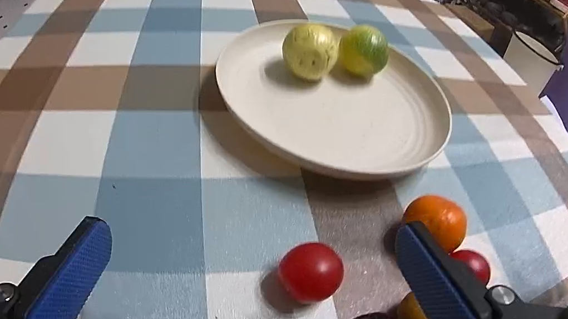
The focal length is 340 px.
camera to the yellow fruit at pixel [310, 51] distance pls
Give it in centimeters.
The yellow fruit at pixel [310, 51] sits about 30.2 centimeters away.
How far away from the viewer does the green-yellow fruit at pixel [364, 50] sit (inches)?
12.7 inches.
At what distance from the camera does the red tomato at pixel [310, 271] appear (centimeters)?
Roughly 16.7 centimeters.
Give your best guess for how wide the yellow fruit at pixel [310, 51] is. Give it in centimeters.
5.3 centimeters or so.
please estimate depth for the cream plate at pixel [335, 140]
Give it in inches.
Estimated at 11.1 inches.
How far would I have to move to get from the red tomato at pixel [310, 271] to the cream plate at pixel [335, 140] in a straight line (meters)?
0.137 meters or so.
